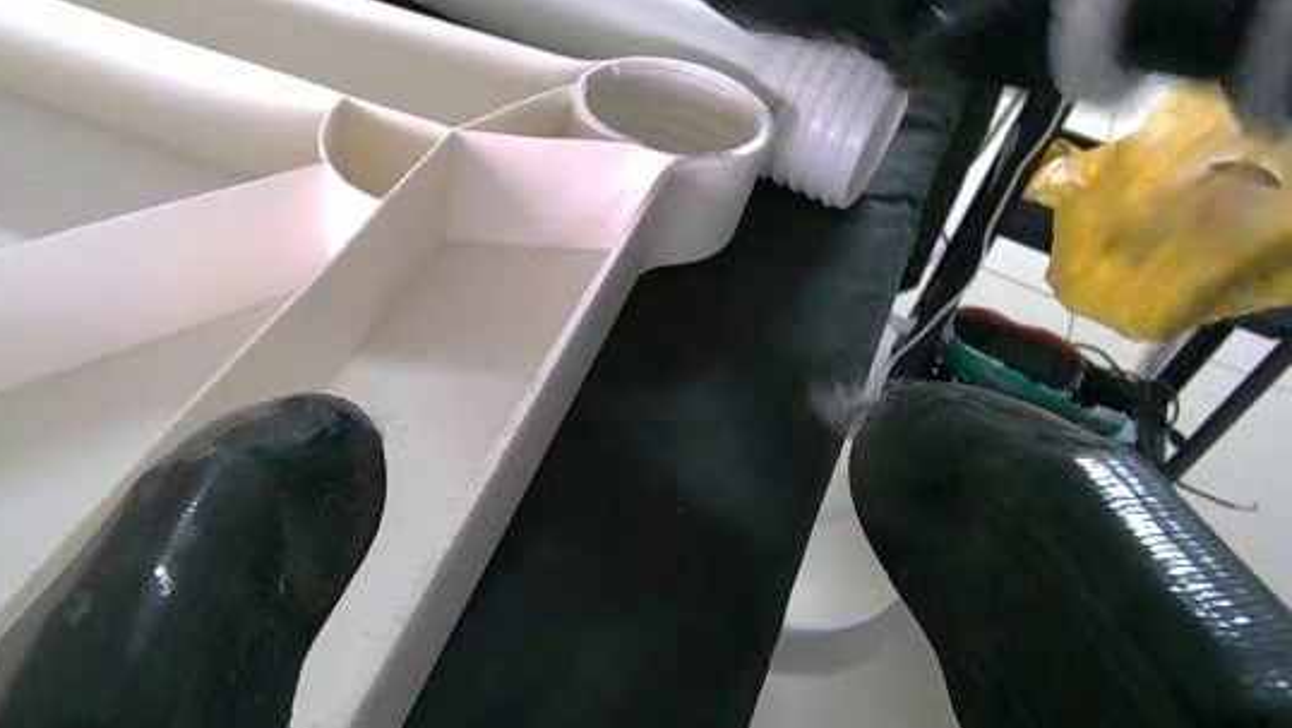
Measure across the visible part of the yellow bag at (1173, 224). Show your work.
Physical span ≈ 20.8 cm
Opposite edges: (1144, 123), (1201, 322)
Span in the image = √((1201 − 1144)² + (322 − 123)²) = 207 px
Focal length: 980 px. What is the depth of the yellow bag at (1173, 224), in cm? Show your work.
Distance = focal length × physical span ÷ span in the image = 980 × 20.8 ÷ 207 = 98.5 cm
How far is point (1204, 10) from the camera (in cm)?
18.9
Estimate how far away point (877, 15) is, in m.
0.230
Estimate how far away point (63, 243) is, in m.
0.196
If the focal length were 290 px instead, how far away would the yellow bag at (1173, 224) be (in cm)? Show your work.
Distance = focal length × physical span ÷ span in the image = 290 × 20.8 ÷ 207 = 29.1 cm
